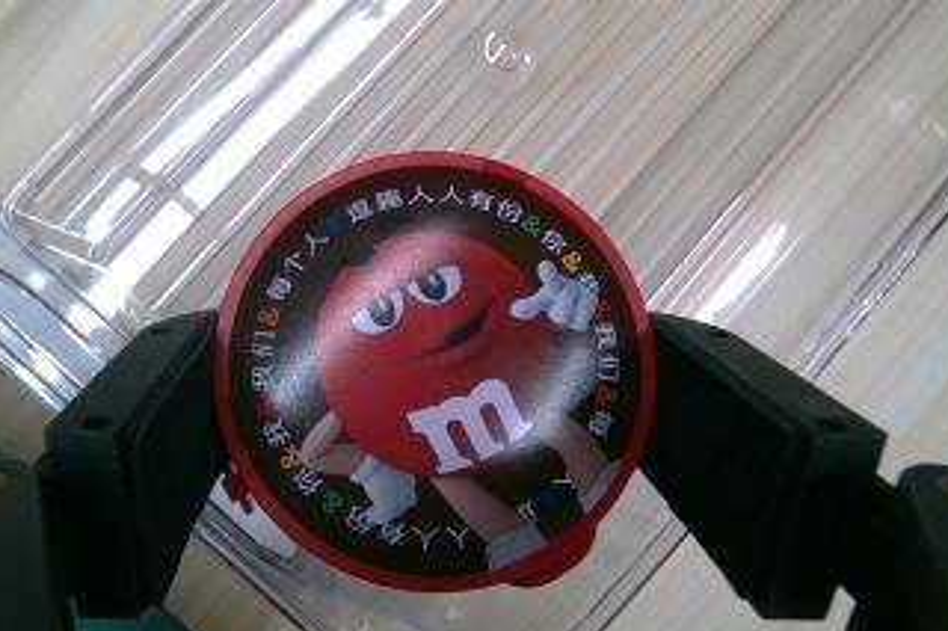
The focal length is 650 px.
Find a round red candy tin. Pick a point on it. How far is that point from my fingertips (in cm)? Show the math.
Where the fingertips would meet: at (442, 367), depth ≈ 11.2 cm
Round red candy tin: at (434, 356), depth ≈ 9.0 cm
Ahead = object depth − fingertip depth = 9.0 − 11.2 = -2.2 cm
Right of the fingertips ≈ -0.3 cm
Down from the fingertips ≈ -0.2 cm
Distance = √(ahead² + right² + down²) = √((-2.2)² + (-0.3)² + (-0.2)²) = 2.2 cm
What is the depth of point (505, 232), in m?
0.092
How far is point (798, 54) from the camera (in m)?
0.183
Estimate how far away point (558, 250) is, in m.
0.093
